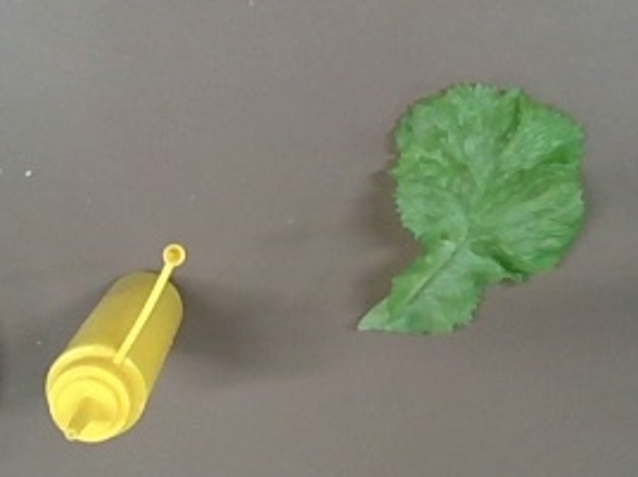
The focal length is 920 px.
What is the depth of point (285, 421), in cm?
57.8
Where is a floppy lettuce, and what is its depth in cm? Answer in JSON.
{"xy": [480, 200], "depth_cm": 54.0}
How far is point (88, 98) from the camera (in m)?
0.55
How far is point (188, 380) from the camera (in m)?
0.57
